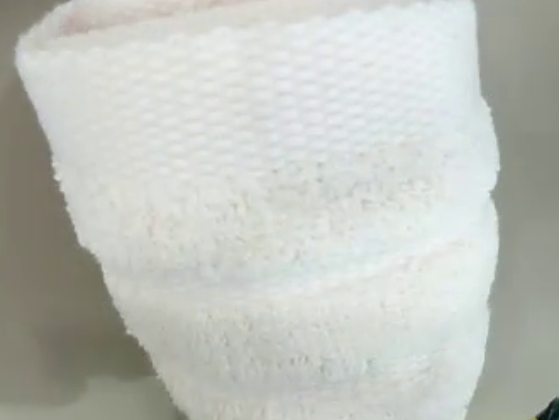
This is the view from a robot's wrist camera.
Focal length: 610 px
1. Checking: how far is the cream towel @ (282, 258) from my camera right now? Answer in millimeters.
76 millimetres
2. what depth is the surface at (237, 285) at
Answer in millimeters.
77 millimetres
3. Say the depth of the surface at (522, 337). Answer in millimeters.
228 millimetres
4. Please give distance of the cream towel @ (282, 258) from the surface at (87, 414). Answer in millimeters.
102 millimetres
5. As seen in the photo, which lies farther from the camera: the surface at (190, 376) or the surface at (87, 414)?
the surface at (87, 414)
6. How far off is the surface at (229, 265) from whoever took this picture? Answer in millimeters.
76 millimetres
